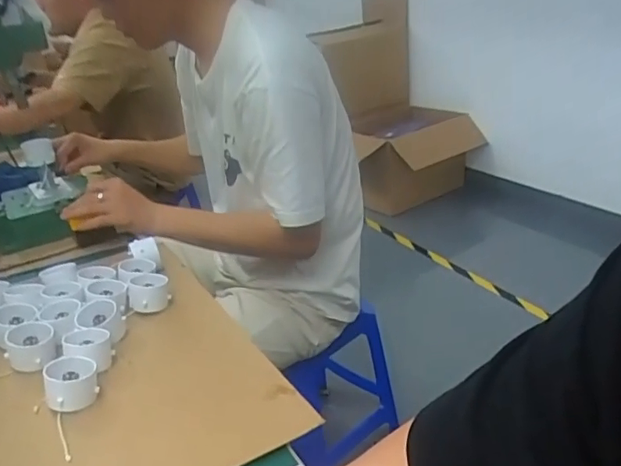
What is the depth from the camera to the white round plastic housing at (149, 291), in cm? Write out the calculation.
Opposite edges: (127, 293), (170, 293)
True span across the line of sight: about 5.7 cm
Span in the image = 170 - 127 = 43 px
Focal length: about 550 px
Depth = focal length * true span / span in the image = 550 * 5.7 / 43 = 72.9 cm
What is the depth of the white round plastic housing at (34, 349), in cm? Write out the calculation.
Opposite edges: (5, 346), (56, 346)
True span across the line of sight: about 5.9 cm
Span in the image = 56 - 5 = 51 px
Depth = focal length * true span / span in the image = 550 * 5.9 / 51 = 63.6 cm
